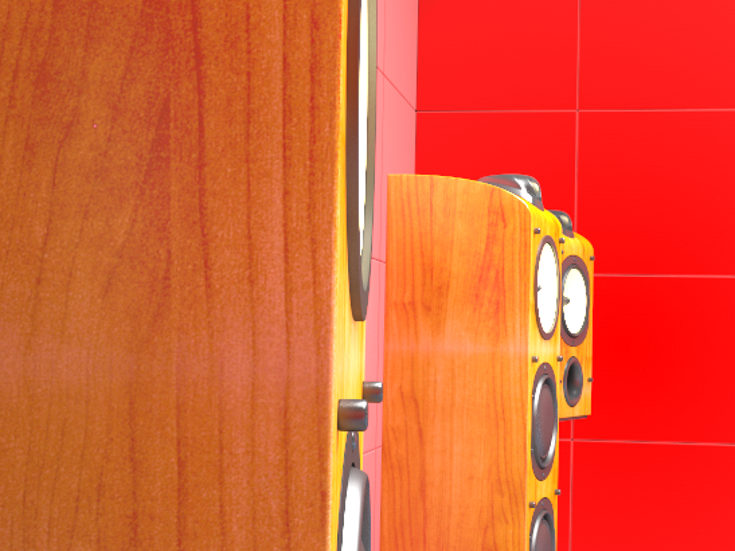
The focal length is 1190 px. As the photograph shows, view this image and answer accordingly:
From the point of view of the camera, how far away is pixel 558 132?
3606 mm

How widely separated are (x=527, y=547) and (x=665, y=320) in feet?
6.28

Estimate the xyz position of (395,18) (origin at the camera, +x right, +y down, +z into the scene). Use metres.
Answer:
(0.08, -0.72, 3.37)

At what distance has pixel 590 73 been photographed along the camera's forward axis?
3596 millimetres

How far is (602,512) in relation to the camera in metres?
3.51

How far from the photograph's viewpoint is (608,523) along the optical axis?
3505 millimetres

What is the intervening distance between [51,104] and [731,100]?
11.2 ft

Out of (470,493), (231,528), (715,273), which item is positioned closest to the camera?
(231,528)

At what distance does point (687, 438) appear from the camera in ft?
11.4

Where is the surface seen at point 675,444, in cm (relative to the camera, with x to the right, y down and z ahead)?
(92, 50, 348)

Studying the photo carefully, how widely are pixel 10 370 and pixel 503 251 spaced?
1.46 metres

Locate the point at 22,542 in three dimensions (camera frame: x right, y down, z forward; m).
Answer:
(-0.09, 0.07, 0.33)

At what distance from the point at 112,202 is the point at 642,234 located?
3.32 metres

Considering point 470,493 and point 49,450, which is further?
point 470,493

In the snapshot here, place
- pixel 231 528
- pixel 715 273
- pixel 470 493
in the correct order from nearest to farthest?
1. pixel 231 528
2. pixel 470 493
3. pixel 715 273

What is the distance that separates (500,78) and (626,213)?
568mm

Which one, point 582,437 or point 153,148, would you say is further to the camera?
point 582,437

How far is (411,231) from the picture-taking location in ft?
5.95

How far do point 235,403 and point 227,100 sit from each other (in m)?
0.08

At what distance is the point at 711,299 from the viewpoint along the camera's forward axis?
3.48m

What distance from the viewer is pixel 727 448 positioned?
11.3ft

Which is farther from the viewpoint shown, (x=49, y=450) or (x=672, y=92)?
(x=672, y=92)

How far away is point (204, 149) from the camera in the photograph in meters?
0.34
